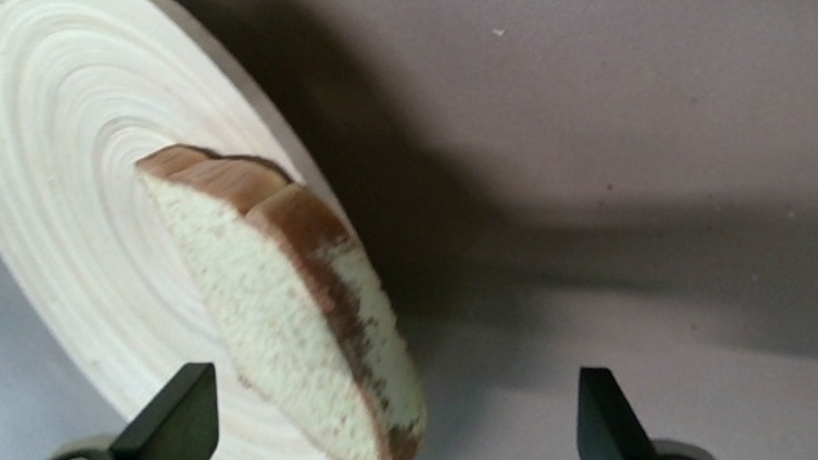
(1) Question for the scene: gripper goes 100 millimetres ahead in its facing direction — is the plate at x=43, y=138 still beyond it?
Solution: yes
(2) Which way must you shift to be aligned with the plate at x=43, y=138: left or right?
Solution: left
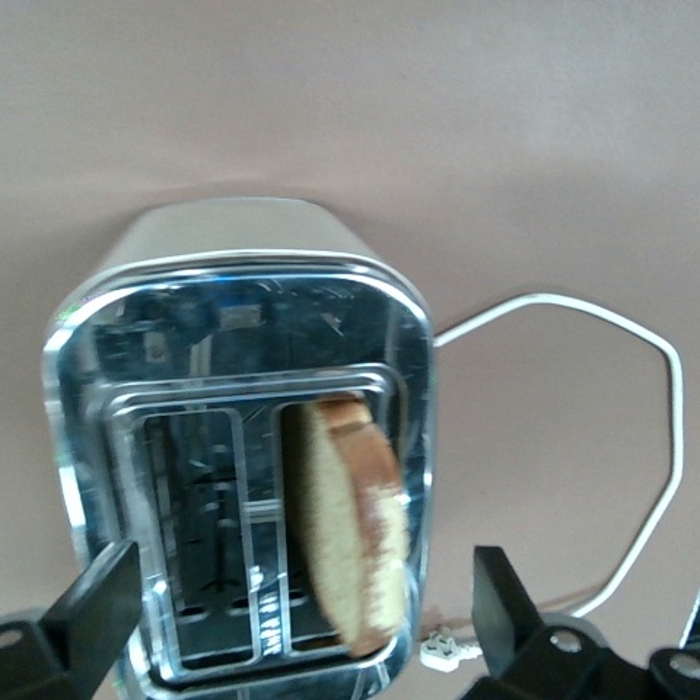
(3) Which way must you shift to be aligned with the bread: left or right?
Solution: right
